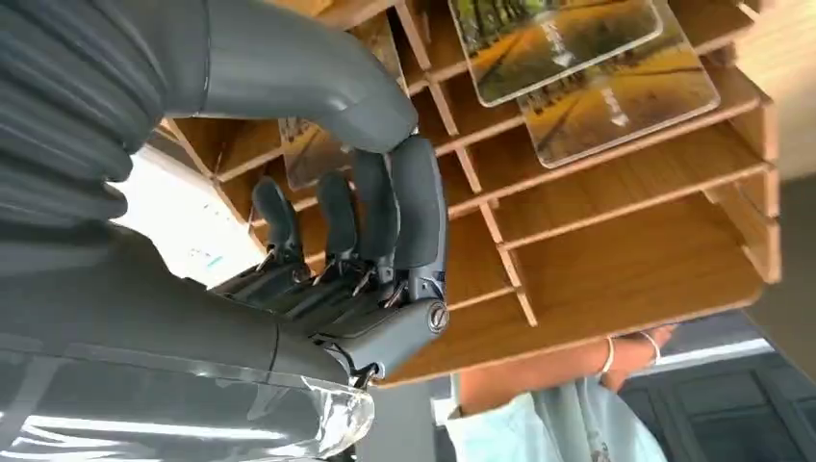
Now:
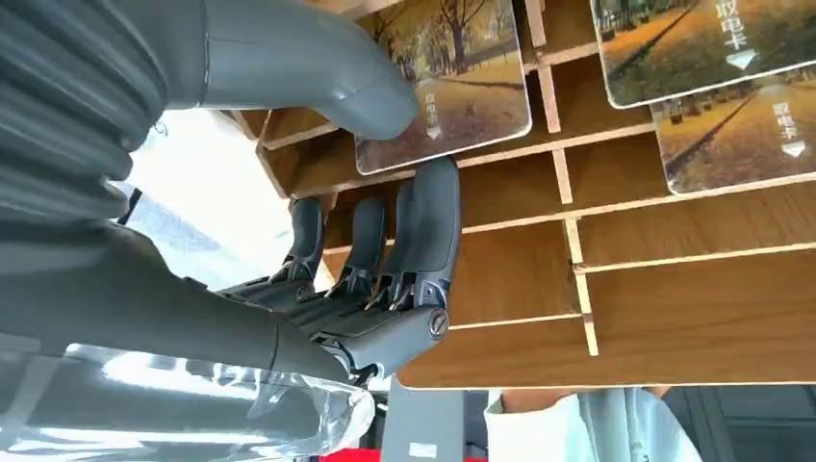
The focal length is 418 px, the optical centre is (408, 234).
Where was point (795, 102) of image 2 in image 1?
[616, 87]
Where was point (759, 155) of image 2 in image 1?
[598, 128]
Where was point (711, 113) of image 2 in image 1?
[561, 102]
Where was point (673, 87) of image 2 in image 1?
[522, 84]
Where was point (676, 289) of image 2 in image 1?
[582, 262]
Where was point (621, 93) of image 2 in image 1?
[486, 94]
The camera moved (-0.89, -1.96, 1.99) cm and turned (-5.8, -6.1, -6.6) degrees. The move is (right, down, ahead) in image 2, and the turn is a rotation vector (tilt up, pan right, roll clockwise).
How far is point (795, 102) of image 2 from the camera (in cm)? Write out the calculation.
In image 1: (616, 87)
Lens distortion: small
With the camera's turn undone = (616, 87) rotated by (5.8, 6.1, 6.6) degrees = (705, 57)
Disparity in x = 705 - 795 = -90 px
Pixels from centre = 705 - 408 = 297 px
Depth = (focal length * move right - pixels from centre * move ahead) / disparity = (418 * (-0.89) - 297 * 1.99) / (-90) = (-372.02 - 591.03) / (-90) = -963.05 / (-90) = 10.7 cm
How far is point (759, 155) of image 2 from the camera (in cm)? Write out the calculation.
In image 1: (598, 128)
Lens distortion: small
With the camera's turn undone = (598, 128) rotated by (5.8, 6.1, 6.6) degrees = (676, 101)
Disparity in x = 676 - 759 = -83 px
Pixels from centre = 676 - 408 = 268 px
Depth = (focal length * move right - pixels from centre * move ahead) / disparity = (418 * (-0.89) - 268 * 1.99) / (-83) = (-372.02 - 533.32) / (-83) = -905.34 / (-83) = 10.9 cm
